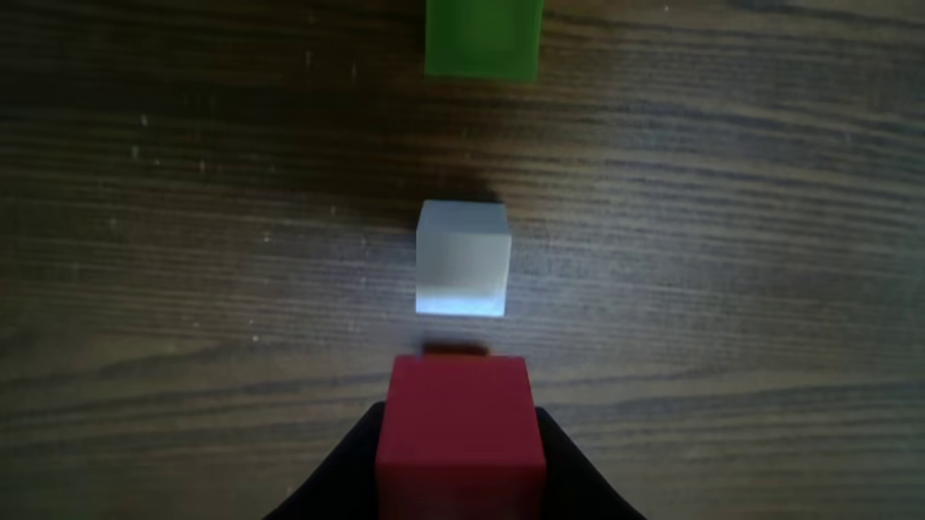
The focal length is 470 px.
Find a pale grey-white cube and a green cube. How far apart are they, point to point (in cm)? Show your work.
Pale grey-white cube: pixel (463, 259), depth ≈ 12.7 cm
Green cube: pixel (484, 35), depth ≈ 10.4 cm
Difference across the image ≈ 5.0 cm
Depth difference = 12.7 - 10.4 = 2.3 cm
Distance = √(difference across the image² + depth difference²) = √(5.0² + 2.3²) = 5.5 cm
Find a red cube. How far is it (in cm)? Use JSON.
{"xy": [461, 428], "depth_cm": 8.0}
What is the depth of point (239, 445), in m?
0.195
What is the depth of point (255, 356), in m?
0.175
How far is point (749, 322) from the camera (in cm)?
16.6
